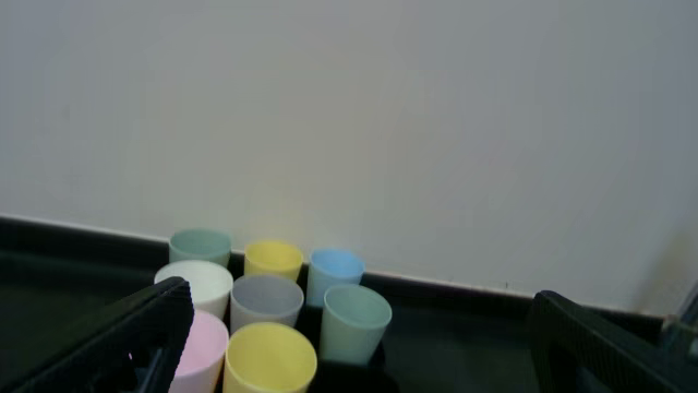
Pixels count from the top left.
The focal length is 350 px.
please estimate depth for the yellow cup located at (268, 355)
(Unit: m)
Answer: 0.333 metres.
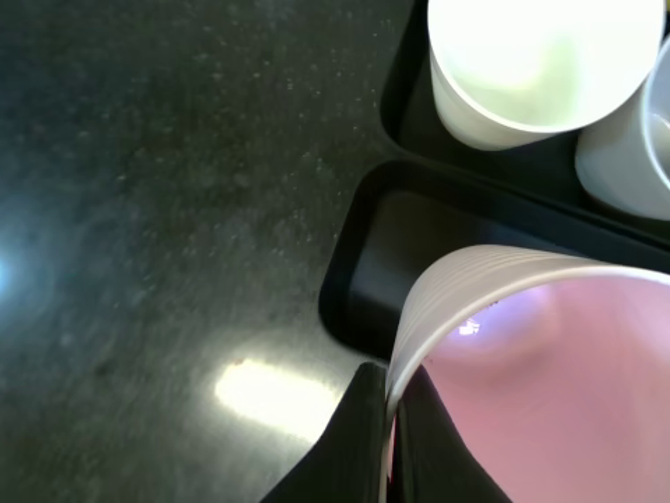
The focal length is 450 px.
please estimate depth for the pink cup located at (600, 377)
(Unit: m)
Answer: 0.119 metres.
